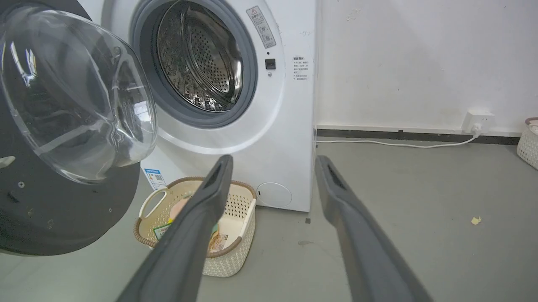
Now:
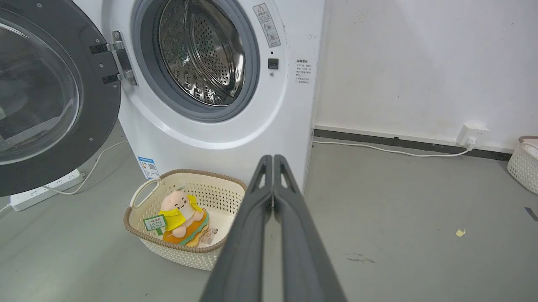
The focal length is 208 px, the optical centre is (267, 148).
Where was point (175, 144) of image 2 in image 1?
[180, 153]
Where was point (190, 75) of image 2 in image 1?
[190, 85]
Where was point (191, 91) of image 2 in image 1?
[192, 100]
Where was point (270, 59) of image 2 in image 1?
[267, 60]
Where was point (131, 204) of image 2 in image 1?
[140, 215]
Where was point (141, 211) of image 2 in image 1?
[151, 221]
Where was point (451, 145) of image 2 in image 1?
[457, 134]
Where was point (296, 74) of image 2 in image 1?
[294, 71]
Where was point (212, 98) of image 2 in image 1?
[213, 106]
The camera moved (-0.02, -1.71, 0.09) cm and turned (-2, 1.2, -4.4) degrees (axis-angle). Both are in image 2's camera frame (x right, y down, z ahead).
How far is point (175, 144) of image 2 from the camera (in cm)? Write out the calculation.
Match in image 1: (180, 153)
Lens distortion: small
Without the rotation = (180, 153) rotated by (2, -1.2, 4.4) degrees = (175, 139)
Disparity in y = 139 - 144 = -5 px, too small to triangulate
Estimated depth ≈ 64.3 cm
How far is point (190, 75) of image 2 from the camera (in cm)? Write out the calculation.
Match in image 1: (190, 85)
Lens distortion: small
Without the rotation = (190, 85) rotated by (2, -1.2, 4.4) degrees = (190, 70)
Disparity in y = 70 - 75 = -5 px, too small to triangulate
Estimated depth ≈ 60.4 cm
